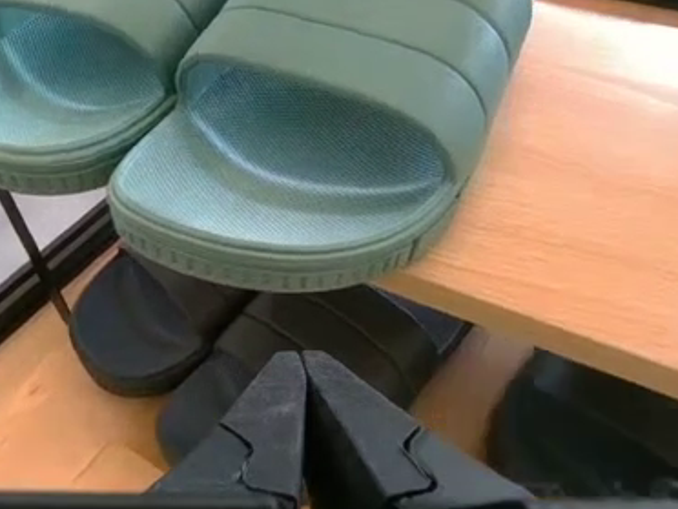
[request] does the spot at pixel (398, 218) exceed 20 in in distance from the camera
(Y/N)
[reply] N.
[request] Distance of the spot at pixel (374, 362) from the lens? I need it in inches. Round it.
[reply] Approx. 12 in.
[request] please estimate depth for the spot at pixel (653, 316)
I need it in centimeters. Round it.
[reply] Approx. 19 cm.
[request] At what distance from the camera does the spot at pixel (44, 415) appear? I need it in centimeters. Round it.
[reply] Approx. 30 cm.
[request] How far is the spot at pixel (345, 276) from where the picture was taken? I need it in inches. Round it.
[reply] Approx. 7 in.
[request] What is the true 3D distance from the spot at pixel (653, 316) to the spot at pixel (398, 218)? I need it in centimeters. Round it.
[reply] Approx. 8 cm.
